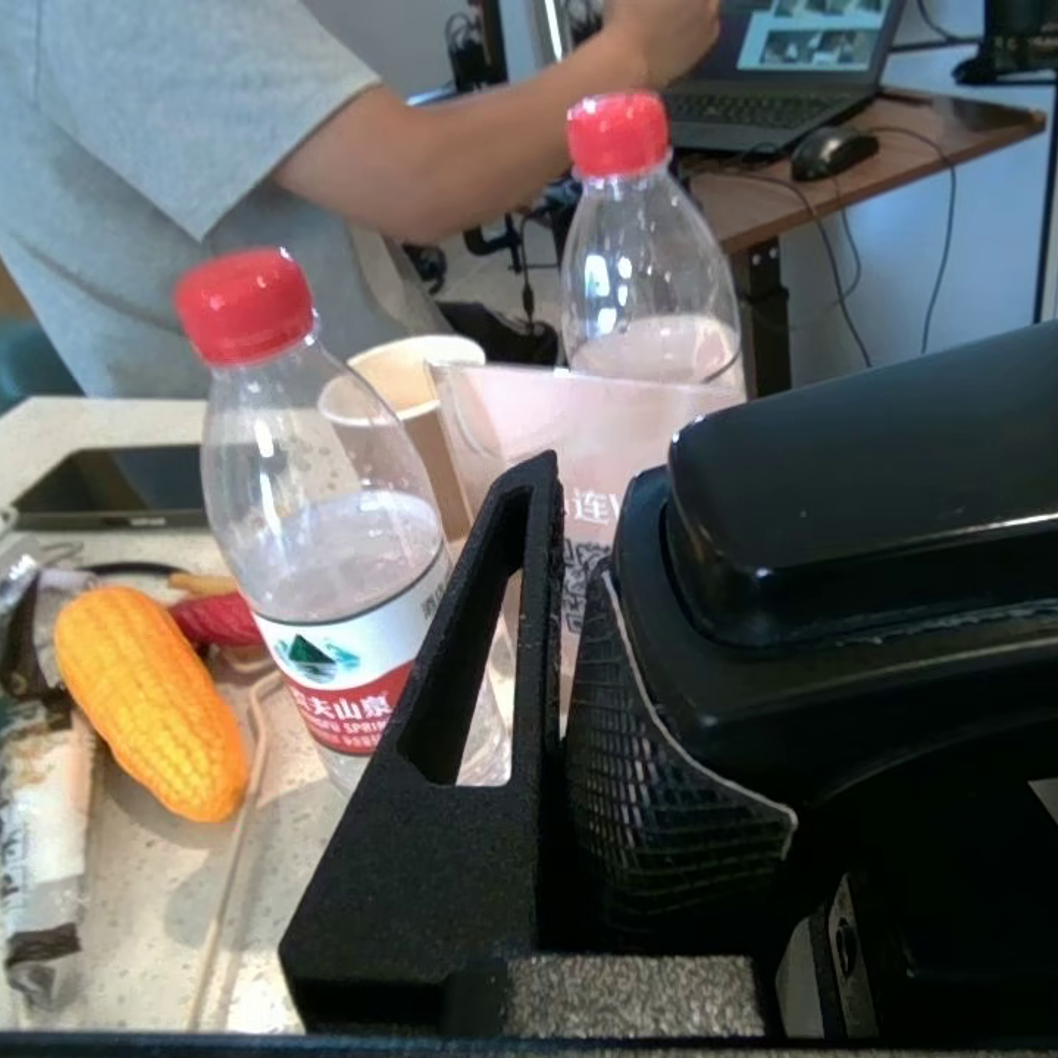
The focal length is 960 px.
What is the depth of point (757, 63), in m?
1.253
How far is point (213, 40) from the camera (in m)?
0.616
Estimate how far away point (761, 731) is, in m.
0.065
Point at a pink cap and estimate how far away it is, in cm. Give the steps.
Position in the image: (613, 127)
Opposite edges: (567, 140), (667, 130)
Apparent size = √((667 - 567)² + (140 - 130)²) = 100 px
True size ≈ 3.2 cm
Depth = focal length × true size / apparent size = 960 × 3.2 / 100 = 30.7 cm
